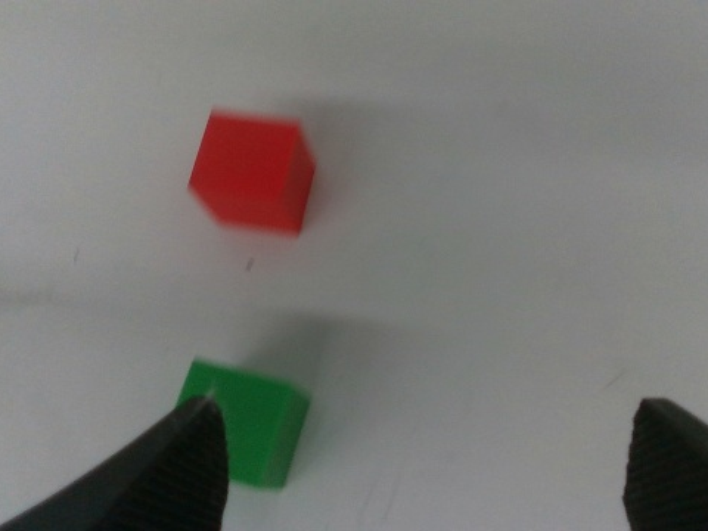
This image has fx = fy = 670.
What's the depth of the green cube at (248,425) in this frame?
Somewhere near 302 mm.
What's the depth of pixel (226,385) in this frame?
Somewhere near 309 mm.
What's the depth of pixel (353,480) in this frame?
Somewhere near 343 mm.
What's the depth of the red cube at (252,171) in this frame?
Somewhere near 336 mm.
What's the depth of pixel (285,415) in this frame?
Somewhere near 312 mm.
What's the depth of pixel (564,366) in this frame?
Somewhere near 346 mm.
